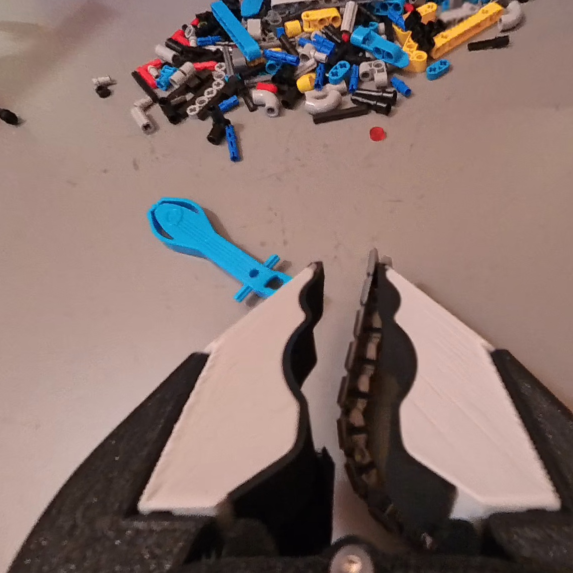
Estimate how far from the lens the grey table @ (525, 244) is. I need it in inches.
6.7 inches
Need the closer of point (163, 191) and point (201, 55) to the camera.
point (163, 191)
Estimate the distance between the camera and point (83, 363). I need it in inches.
7.9 inches
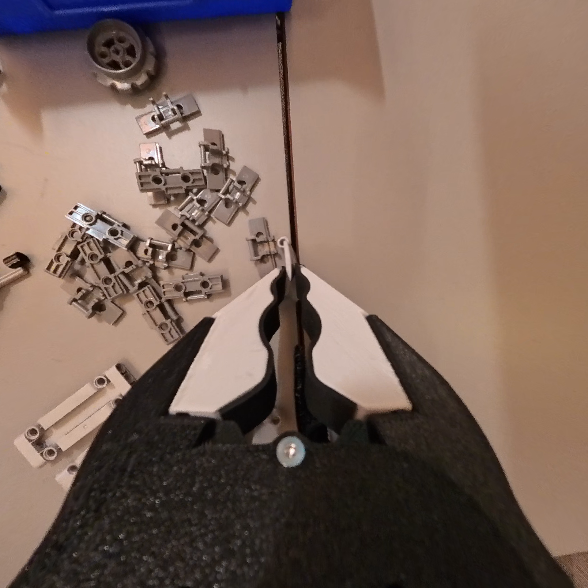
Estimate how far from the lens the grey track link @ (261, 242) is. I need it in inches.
6.4 inches
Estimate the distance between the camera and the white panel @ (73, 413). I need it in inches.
6.0 inches
